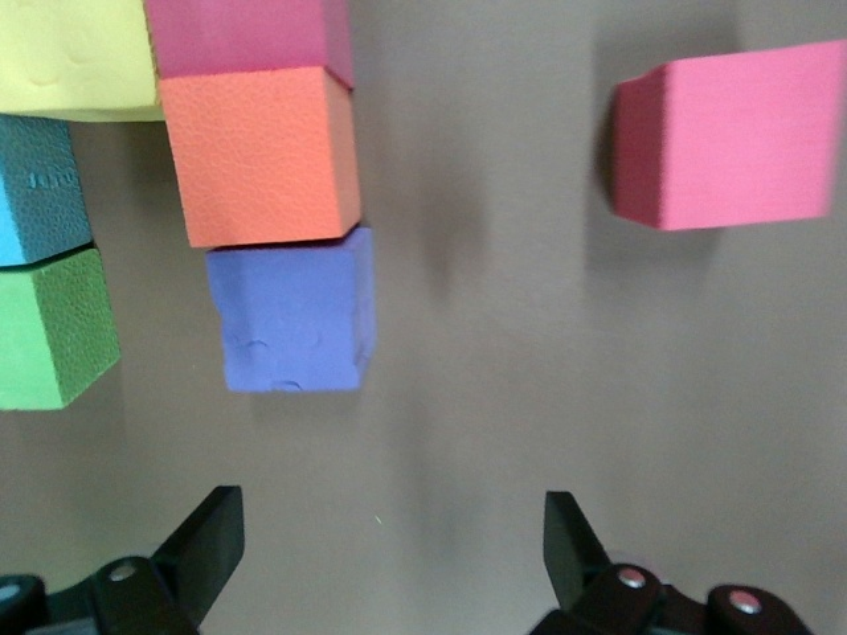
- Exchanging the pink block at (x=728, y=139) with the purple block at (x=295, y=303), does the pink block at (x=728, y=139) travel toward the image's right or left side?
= left
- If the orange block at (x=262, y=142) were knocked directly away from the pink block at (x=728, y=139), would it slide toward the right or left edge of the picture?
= left
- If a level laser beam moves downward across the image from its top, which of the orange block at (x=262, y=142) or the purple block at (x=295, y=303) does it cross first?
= the orange block
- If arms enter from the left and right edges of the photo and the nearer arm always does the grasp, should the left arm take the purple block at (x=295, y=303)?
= yes
